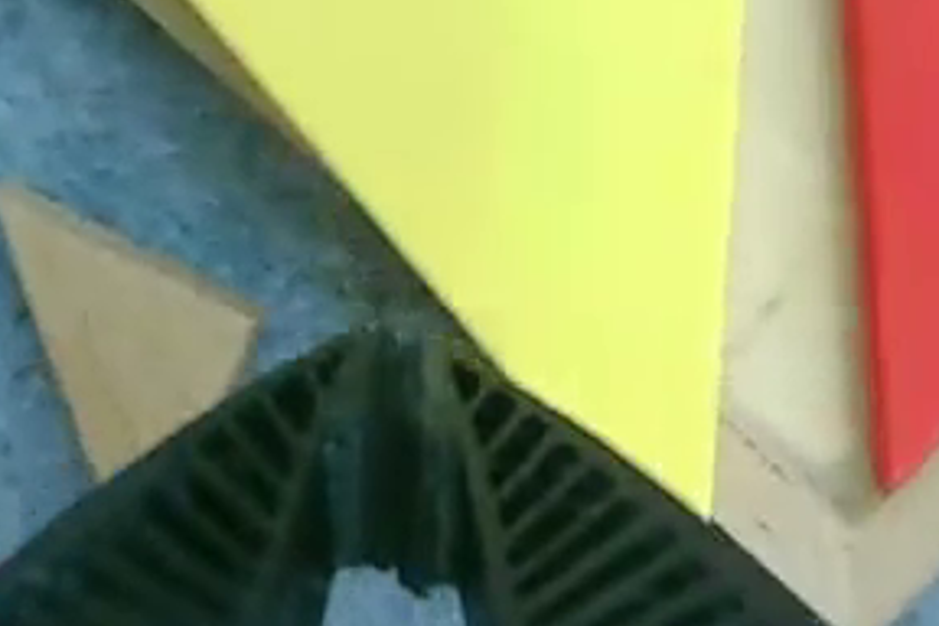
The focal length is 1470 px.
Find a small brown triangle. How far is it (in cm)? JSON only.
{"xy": [145, 343], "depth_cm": 16.3}
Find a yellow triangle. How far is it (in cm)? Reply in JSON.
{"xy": [506, 79], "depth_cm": 15.4}
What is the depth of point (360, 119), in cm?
15.6
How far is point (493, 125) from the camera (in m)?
0.155
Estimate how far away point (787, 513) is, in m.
0.156
